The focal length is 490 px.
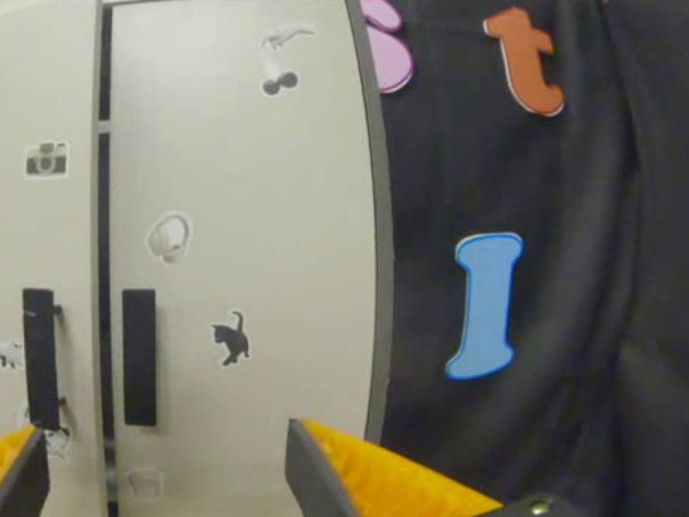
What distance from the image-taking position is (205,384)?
433mm

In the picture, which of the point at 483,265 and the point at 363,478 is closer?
the point at 363,478

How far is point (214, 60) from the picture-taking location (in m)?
0.439

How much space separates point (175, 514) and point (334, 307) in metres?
0.303

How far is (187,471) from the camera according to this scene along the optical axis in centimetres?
42.9

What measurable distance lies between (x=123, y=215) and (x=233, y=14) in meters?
0.278

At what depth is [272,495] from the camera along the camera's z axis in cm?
45.3

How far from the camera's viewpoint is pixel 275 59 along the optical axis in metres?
0.455

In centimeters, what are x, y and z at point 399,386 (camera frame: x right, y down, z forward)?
(12.3, 27.8, 91.7)

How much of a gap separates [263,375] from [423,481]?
1.156ft

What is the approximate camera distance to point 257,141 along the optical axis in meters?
0.447

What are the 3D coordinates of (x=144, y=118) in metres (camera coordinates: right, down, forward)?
(-0.189, -0.158, 0.418)

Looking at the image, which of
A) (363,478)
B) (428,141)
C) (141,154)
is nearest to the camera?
(363,478)

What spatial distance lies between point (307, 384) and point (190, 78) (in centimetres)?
36.7

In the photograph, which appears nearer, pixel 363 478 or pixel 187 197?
pixel 363 478

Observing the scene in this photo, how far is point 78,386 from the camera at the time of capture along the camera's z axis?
13.84 inches

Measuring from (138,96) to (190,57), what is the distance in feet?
0.241

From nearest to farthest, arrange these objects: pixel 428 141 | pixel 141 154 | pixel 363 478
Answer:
pixel 363 478 → pixel 141 154 → pixel 428 141

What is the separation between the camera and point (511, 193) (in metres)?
0.945

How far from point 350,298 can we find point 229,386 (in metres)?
0.151

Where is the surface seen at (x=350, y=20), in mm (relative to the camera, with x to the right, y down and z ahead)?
(28, -295, 479)

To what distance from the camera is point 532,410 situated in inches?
39.32
